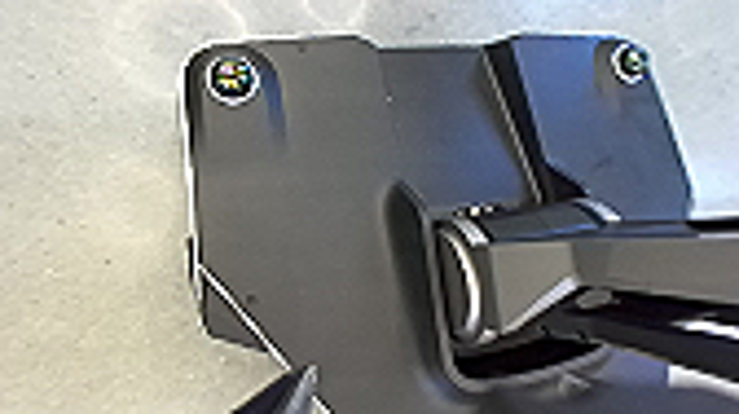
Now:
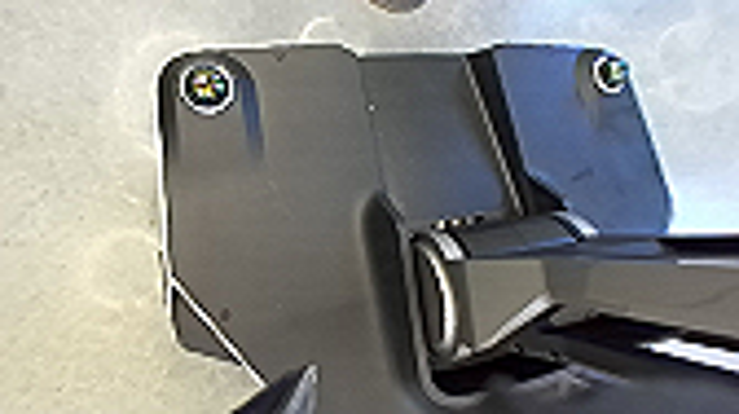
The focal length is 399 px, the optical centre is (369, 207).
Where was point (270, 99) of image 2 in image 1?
[292, 90]
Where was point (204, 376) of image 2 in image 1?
[225, 365]
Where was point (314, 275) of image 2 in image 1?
[337, 261]
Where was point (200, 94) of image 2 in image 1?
[226, 86]
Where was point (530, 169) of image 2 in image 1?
[547, 156]
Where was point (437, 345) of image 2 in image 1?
[460, 330]
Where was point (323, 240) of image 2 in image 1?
[345, 227]
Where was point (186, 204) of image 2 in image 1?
[213, 193]
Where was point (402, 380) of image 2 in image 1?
[424, 364]
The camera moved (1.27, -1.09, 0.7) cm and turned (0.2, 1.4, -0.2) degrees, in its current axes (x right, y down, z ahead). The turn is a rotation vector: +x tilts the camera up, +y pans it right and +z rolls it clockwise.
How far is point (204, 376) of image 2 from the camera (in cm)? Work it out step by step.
In image 1: (225, 365)
Lens distortion: small
Corrected for the turn = (225, 365) rotated by (-0.2, -1.4, 0.2) degrees = (213, 368)
Shift in x = 213 - 204 = 9 px, too small to triangulate
Estimated depth: about 67.7 cm
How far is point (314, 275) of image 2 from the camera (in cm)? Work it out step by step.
In image 1: (337, 261)
Lens distortion: small
Corrected for the turn = (337, 261) rotated by (-0.2, -1.4, 0.2) degrees = (327, 262)
Shift in x = 327 - 314 = 13 px
Pixels from centre = 327 - 369 = -42 px
Depth = (focal length * move right - pixels from centre * move ahead) / shift = (399 * 1.27 - (-42) * 0.7) / 13 = (506.73 - (-29.4)) / 13 = 536.13 / 13 = 41.2 cm
